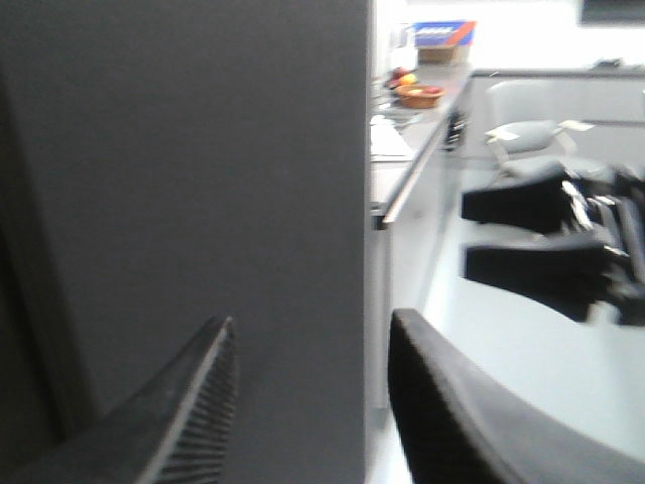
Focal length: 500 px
> How far does pixel [248, 290] lie from the point of view of this shot (centimeters)? Tell me briefly.
58.9 cm.
> For this image, determine the depth of pixel [108, 159]. Use centimeters. Tell me briefly.
Maybe 39.9 cm.
> Which of these is closer to the viewer: pixel [458, 434] or pixel [65, 22]? Tell me briefly.
Closer: pixel [458, 434]
> am i right that pixel [57, 210] is further from camera than pixel [166, 173]
(Y/N)
N
> How far does the camera sit from pixel [43, 183] (centimeters)? Answer in a sentence.
I'd say 36.7 cm.
> Say how far pixel [57, 210] is from pixel [43, 183]. Use centimeters. Tell me briefly.
Roughly 2.4 cm.
